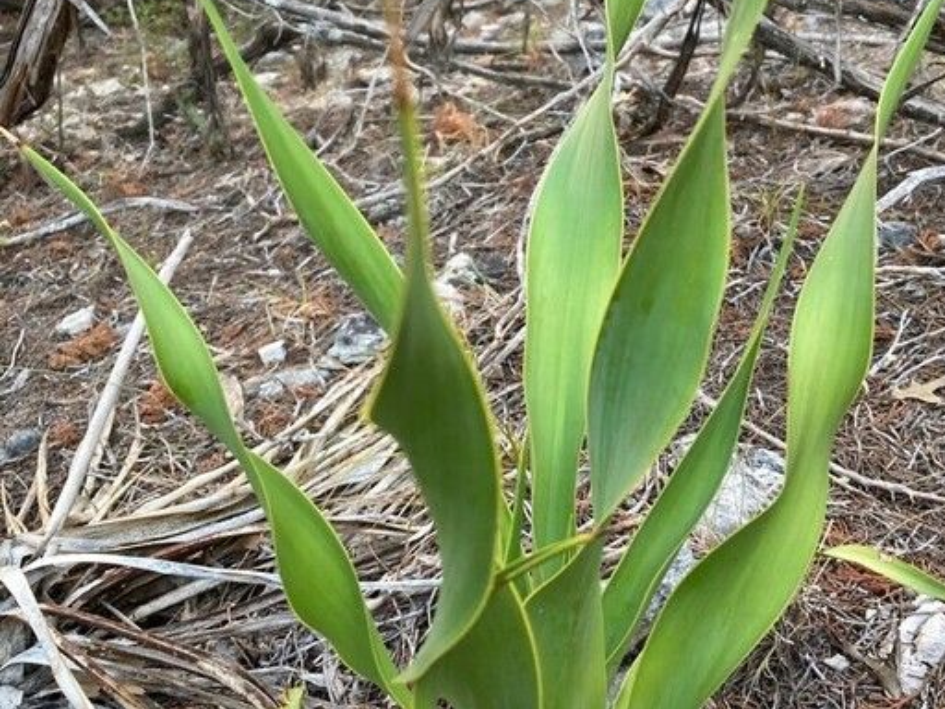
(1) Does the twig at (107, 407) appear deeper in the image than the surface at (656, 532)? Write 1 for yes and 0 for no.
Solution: 1
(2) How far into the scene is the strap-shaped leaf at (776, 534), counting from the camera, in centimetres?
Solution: It's 81.5 centimetres away.
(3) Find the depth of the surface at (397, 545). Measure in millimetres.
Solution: About 1142 millimetres from the camera.
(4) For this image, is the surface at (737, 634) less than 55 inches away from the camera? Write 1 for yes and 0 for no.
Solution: 1
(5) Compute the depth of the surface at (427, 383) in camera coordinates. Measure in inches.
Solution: Estimated at 26.3 inches.
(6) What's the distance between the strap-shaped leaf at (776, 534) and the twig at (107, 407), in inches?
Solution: Roughly 18.0 inches in a straight line.
